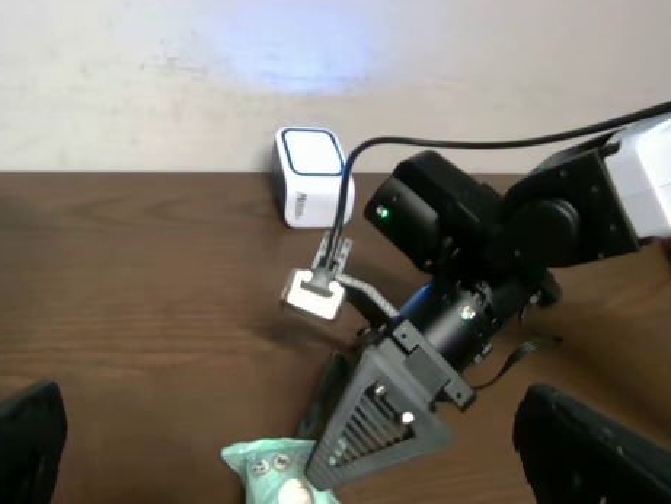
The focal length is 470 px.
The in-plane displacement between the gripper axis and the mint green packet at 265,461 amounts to one centimetre to the left and nineteen centimetres down.
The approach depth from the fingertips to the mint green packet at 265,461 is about fourteen centimetres.
